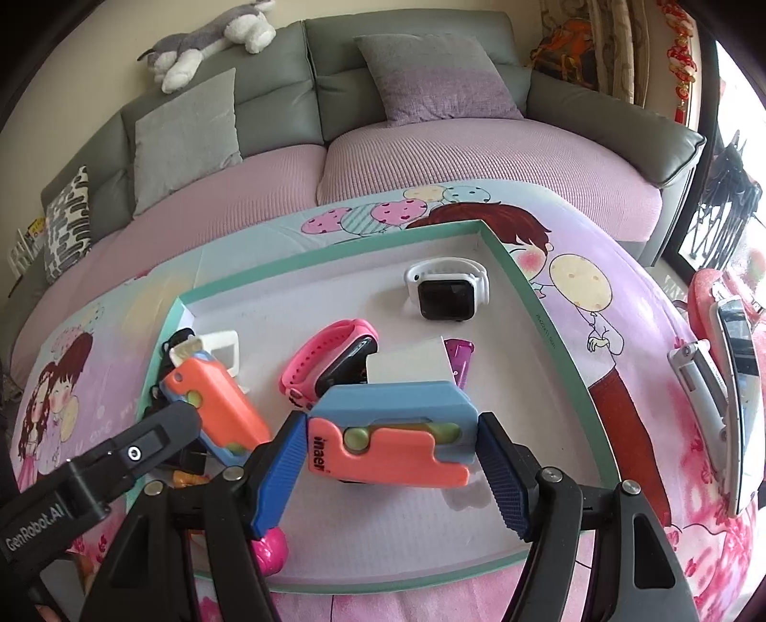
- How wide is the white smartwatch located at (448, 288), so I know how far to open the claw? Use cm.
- 5.6 cm
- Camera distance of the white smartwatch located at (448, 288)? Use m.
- 0.183 m
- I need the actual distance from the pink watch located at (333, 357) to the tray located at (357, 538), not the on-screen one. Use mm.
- 100 mm
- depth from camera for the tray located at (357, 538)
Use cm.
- 12.9 cm
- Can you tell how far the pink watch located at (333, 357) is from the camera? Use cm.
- 15.7 cm
